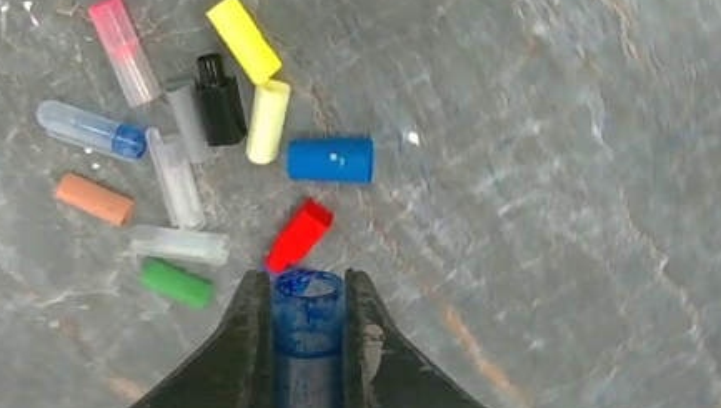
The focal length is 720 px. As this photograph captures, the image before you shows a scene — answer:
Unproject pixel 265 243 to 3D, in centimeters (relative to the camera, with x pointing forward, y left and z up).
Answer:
(30.2, 4.0, -1.7)

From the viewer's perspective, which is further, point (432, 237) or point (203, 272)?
point (203, 272)

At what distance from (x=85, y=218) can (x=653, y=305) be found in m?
0.24

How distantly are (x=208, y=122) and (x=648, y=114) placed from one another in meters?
0.16

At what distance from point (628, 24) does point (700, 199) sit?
7.3cm

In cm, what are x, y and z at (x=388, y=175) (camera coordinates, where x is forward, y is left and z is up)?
(27.8, -1.0, 1.1)

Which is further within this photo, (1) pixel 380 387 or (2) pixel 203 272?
(2) pixel 203 272

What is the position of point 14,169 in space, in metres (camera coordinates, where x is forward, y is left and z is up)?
(0.299, 0.148, 0.015)

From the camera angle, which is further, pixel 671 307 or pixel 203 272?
pixel 203 272

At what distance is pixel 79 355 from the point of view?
0.35 metres

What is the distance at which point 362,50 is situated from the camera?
0.836 ft

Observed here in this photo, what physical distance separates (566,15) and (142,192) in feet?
0.58

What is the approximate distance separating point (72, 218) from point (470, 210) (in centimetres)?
17.0

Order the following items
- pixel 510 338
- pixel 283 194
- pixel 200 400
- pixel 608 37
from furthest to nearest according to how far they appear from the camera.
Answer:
pixel 510 338 > pixel 283 194 > pixel 608 37 > pixel 200 400

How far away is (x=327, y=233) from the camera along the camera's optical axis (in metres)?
0.29

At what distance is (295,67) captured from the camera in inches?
10.27

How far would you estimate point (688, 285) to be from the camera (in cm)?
28.7

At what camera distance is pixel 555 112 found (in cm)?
25.8

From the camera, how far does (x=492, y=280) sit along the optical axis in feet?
0.97

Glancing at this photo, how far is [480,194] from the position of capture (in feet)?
0.91

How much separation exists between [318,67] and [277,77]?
0.02 meters

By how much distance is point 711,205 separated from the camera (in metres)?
0.27

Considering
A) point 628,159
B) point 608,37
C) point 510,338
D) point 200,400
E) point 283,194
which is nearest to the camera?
point 200,400
